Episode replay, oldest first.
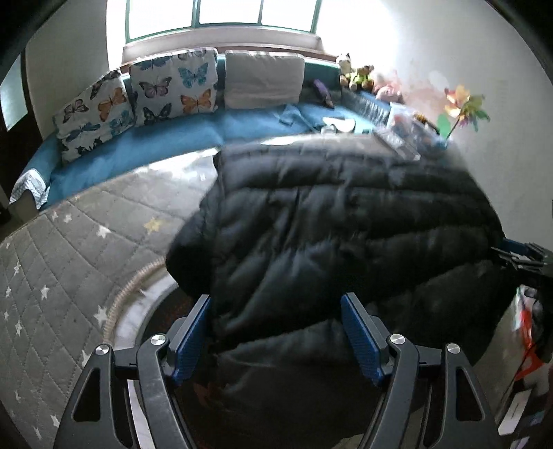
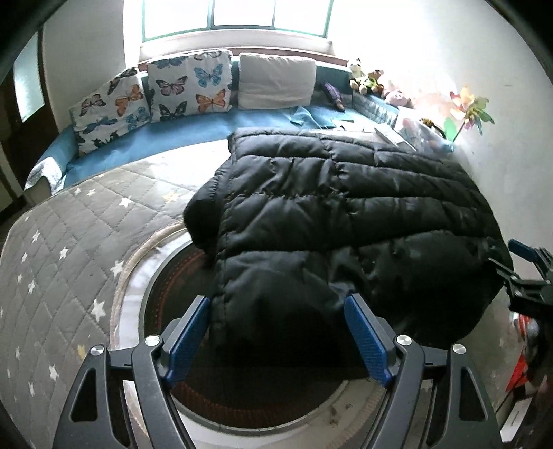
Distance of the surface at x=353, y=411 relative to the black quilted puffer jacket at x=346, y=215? It's about 8 inches.
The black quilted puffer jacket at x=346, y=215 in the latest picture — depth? Depth: 6 inches.
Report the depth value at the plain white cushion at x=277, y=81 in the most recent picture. It's roughly 50 inches from the lens.
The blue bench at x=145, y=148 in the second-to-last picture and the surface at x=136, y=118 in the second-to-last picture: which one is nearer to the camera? The blue bench at x=145, y=148 in the second-to-last picture, I think.
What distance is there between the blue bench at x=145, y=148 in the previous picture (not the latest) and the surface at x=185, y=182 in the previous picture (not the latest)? roughly 36 inches
